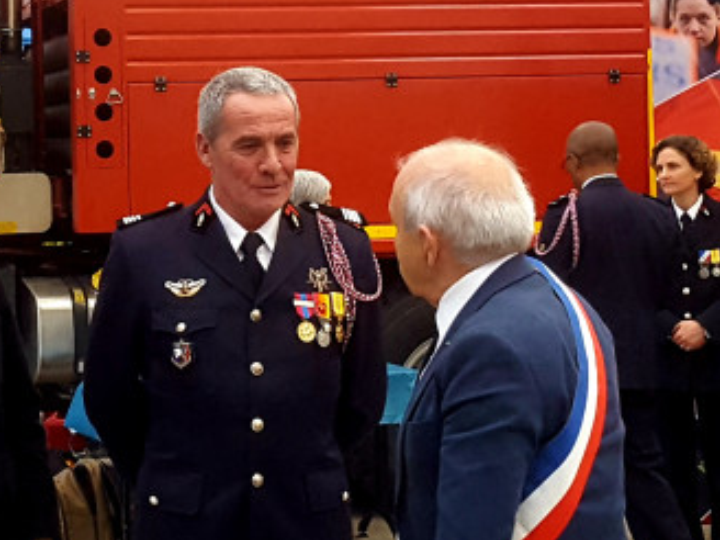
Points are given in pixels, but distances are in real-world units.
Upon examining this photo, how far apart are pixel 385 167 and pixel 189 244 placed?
447 centimetres

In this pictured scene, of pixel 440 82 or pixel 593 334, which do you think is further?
pixel 440 82

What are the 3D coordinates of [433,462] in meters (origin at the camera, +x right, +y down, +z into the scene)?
(0.11, 0.30, 2.95)

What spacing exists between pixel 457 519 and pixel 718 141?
18.7 ft

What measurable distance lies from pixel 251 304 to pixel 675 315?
3.66m

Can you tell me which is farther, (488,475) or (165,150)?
(165,150)

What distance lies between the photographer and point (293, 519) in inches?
147

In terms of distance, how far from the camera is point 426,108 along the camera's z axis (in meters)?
8.28

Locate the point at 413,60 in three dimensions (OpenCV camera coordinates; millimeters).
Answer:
(234, -915, 8250)

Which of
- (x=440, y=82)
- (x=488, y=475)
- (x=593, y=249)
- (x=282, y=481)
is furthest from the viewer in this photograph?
(x=440, y=82)

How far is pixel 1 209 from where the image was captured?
8196 millimetres

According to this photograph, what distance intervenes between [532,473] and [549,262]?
162 inches

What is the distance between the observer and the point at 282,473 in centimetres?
375

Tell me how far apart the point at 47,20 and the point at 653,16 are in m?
2.69

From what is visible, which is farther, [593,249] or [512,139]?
[512,139]

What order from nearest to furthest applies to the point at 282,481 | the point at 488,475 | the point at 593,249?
the point at 488,475, the point at 282,481, the point at 593,249

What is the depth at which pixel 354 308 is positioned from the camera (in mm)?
3918

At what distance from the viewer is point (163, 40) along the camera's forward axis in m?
7.95

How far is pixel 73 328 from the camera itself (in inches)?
317

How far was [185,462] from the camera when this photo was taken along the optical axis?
3746 mm

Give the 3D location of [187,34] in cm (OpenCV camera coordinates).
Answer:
(-73, -101, 798)

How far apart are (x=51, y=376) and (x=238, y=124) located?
14.8ft

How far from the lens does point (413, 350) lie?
8.43 meters
